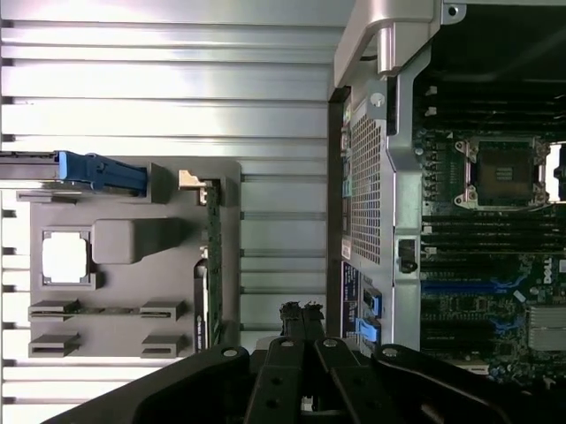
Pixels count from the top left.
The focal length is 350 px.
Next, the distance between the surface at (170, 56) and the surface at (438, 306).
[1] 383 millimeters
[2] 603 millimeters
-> 1
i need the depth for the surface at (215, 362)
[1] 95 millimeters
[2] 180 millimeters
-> 1
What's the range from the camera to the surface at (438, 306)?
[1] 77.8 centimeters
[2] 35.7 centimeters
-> 2
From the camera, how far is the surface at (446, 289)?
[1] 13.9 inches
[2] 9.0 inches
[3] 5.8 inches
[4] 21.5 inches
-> 1
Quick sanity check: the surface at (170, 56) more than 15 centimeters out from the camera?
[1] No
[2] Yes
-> 2
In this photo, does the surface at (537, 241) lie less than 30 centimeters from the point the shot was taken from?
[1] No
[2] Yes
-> 1
